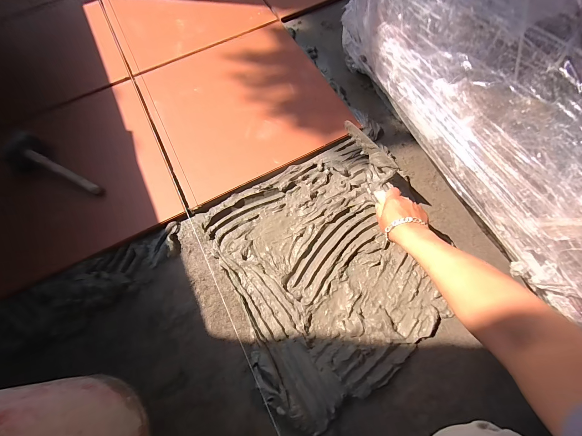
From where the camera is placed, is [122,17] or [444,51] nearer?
[444,51]

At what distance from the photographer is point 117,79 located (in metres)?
0.815

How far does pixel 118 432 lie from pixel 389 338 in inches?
19.31

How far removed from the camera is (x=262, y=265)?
0.605m

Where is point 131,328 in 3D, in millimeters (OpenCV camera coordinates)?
(-342, 237, 574)

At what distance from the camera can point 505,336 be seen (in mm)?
304

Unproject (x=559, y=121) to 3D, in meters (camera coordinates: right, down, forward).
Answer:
(0.306, -0.110, 0.305)

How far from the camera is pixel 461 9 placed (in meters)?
0.371

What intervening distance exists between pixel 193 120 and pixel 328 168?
40.0 centimetres

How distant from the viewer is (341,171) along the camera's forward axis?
0.674 metres

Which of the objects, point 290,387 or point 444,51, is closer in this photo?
point 444,51

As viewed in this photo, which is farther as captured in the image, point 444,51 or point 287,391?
point 287,391

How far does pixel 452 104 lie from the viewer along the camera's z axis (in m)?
0.421

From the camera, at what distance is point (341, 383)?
1.681 feet

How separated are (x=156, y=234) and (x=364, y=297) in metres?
0.507

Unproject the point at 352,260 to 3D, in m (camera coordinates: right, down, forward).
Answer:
(0.143, 0.097, 0.618)

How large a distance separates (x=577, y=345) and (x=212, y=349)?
55.3cm

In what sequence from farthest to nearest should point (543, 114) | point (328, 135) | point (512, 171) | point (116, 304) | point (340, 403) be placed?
point (328, 135) → point (116, 304) → point (340, 403) → point (512, 171) → point (543, 114)

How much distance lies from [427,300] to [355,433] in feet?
0.963

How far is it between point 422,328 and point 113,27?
4.141ft

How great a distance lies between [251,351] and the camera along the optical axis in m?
0.558

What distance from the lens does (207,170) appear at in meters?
0.697

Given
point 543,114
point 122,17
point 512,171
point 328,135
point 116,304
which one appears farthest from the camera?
point 122,17
